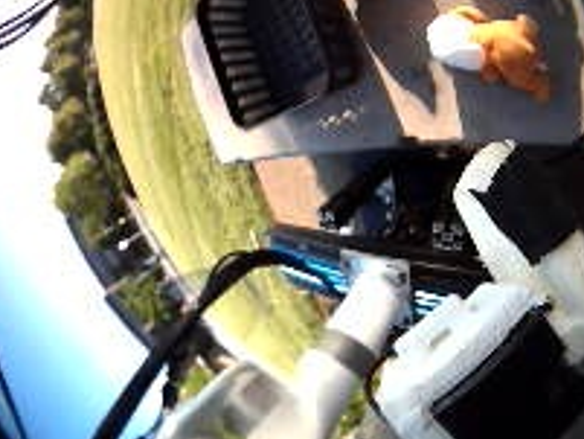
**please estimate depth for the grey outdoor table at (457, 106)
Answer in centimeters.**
About 28 centimeters

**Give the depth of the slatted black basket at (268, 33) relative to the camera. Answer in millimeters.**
About 439 millimeters

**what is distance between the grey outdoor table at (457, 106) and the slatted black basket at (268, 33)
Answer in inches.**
About 19 inches

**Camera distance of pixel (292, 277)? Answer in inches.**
About 24 inches

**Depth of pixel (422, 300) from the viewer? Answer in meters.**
About 0.33 meters

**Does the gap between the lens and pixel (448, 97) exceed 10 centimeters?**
Yes

